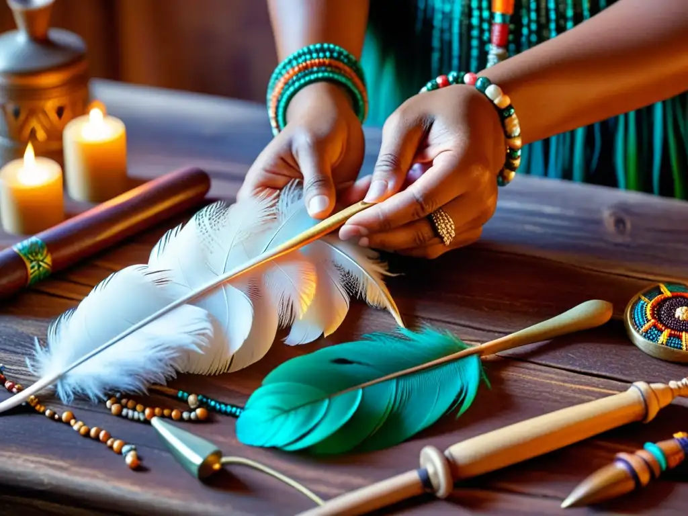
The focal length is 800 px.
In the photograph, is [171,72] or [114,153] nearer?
[114,153]

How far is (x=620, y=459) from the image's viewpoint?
0.65 m

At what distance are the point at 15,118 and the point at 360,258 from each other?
53 cm

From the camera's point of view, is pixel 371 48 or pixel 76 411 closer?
pixel 76 411

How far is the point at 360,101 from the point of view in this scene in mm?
1073

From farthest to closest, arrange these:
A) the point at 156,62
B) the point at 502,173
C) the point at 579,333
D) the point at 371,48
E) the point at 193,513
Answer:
the point at 156,62 → the point at 371,48 → the point at 502,173 → the point at 579,333 → the point at 193,513

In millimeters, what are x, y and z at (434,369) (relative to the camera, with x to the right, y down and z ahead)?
(85, 105, 755)

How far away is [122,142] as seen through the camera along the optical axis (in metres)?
1.08

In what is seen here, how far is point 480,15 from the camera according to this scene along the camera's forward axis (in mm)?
1188

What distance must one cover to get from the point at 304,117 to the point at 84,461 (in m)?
0.49

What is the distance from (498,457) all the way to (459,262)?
342 millimetres

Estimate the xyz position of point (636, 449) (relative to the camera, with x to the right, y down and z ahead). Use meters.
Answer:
(0.25, 0.16, 0.69)

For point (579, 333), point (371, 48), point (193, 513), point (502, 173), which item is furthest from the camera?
point (371, 48)

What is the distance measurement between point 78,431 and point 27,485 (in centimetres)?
6

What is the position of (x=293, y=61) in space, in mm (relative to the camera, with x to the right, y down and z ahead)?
(-66, -258, 1053)

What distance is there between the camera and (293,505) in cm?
62

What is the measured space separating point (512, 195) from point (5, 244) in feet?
2.14

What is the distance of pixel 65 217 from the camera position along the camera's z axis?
40.6 inches

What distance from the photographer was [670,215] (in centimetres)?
105

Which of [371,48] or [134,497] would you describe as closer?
[134,497]

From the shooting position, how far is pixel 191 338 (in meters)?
0.76

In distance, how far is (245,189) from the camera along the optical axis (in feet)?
3.14

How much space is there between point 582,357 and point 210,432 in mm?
370
